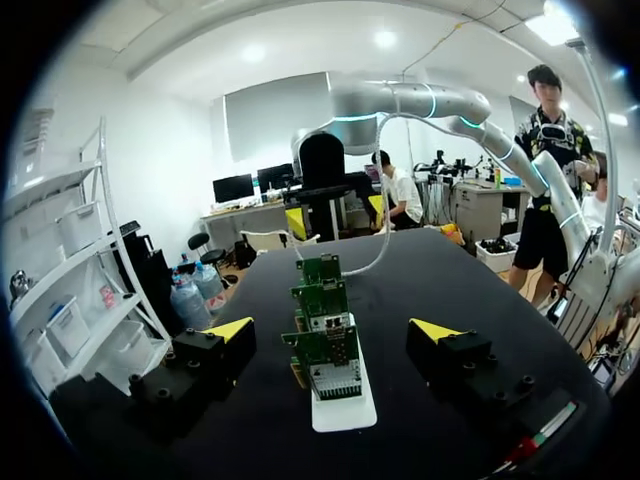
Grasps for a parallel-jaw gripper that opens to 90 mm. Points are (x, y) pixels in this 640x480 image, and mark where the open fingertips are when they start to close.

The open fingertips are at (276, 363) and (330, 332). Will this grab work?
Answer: No

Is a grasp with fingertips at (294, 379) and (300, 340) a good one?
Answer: Yes

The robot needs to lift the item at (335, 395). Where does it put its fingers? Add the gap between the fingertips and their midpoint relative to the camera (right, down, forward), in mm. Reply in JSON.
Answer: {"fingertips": [[280, 339], [368, 346]], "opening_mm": 83, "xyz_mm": [-7, 88, 172]}

